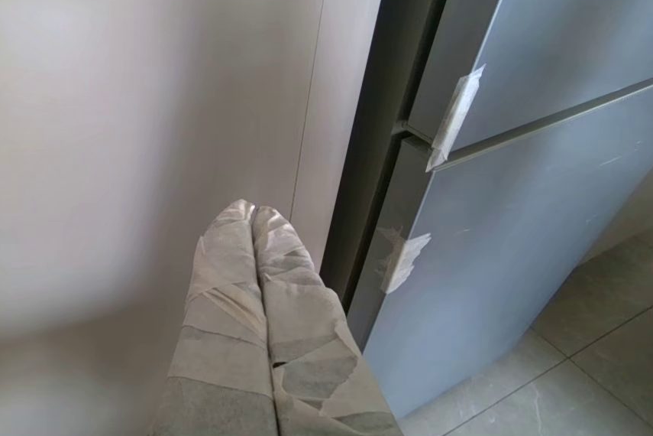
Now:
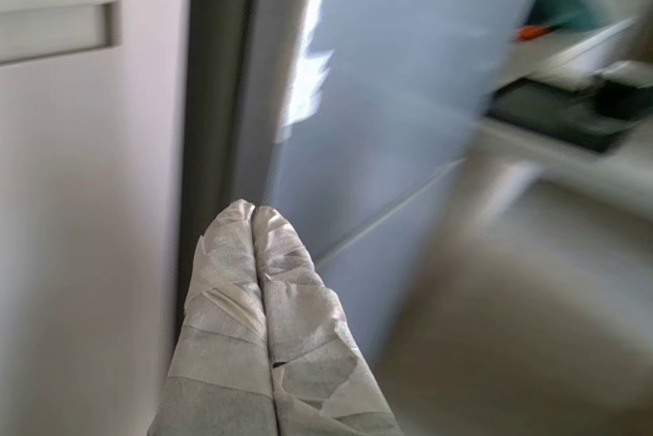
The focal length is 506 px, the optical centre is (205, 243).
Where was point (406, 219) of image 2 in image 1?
[644, 113]
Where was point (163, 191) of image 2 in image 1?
[369, 6]
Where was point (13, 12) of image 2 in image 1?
out of view
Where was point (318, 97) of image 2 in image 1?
out of view
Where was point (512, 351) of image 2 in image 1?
out of view
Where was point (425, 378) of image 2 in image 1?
[604, 339]
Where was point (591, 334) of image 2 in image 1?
out of view
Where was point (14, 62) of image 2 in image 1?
out of view
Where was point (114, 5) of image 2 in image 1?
out of view
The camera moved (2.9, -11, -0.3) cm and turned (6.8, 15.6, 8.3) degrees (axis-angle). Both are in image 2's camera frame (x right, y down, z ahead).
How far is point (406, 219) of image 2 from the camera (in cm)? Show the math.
In image 1: (644, 113)
Lens distortion: small
With the camera's turn undone = (644, 113) rotated by (-6.8, -15.6, -8.3) degrees = (424, 149)
Shift in y = 149 − 219 = -70 px
Pixels from centre = 149 − 243 = -94 px
Depth = (focal length × move down − pixels from centre × move ahead) / shift = (506 × (-11) − (-94) × (-0.3)) / (-70) = (-5566 − 28.2) / (-70) = -5594.2 / (-70) = 79.9 cm
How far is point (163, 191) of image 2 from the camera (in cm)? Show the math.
In image 1: (369, 6)
Lens distortion: small
With the camera's turn undone = (369, 6) rotated by (-6.8, -15.6, -8.3) degrees = (194, 74)
Shift in y = 74 − 191 = -117 px
Pixels from centre = 74 − 243 = -169 px
Depth = (focal length × move down − pixels from centre × move ahead) / shift = (506 × (-11) − (-169) × (-0.3)) / (-117) = (-5566 − 50.7) / (-117) = -5616.7 / (-117) = 48.0 cm
